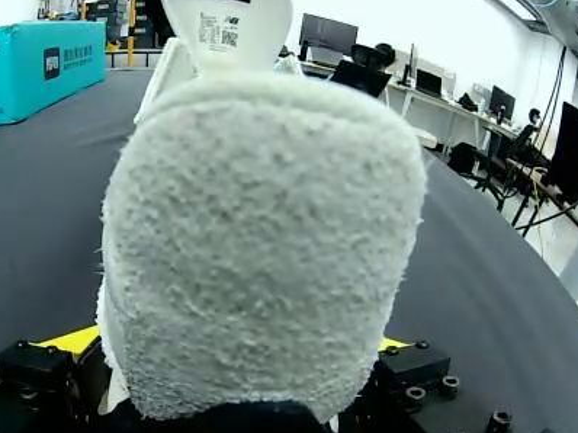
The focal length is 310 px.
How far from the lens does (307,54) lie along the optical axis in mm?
2652

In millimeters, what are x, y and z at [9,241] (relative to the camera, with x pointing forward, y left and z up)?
(133, 174, -17)

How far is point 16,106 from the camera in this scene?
29.1cm

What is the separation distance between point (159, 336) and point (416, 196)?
0.172 ft

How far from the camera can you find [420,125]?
3.46m

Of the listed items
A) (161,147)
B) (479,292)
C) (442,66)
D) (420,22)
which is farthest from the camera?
(442,66)

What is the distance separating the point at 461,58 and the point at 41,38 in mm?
4311

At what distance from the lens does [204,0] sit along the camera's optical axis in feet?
0.40

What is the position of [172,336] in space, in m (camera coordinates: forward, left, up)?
(0.049, 0.020, -0.022)

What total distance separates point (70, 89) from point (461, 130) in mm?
4203

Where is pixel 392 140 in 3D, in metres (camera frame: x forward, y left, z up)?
(0.047, -0.017, 0.012)

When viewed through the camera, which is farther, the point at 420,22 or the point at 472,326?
the point at 420,22

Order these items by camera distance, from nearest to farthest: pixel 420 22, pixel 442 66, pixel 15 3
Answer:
pixel 15 3, pixel 420 22, pixel 442 66

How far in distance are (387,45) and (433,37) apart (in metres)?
1.62

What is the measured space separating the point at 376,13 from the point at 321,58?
3.282 feet

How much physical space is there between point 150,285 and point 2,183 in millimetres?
263

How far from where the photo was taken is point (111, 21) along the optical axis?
2011 mm

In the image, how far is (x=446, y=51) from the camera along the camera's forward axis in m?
3.10

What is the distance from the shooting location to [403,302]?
0.18 m

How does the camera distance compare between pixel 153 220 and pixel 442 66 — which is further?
pixel 442 66

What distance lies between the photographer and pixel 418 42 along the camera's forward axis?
3.01 metres

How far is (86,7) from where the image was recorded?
1.82m

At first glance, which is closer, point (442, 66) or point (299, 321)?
point (299, 321)
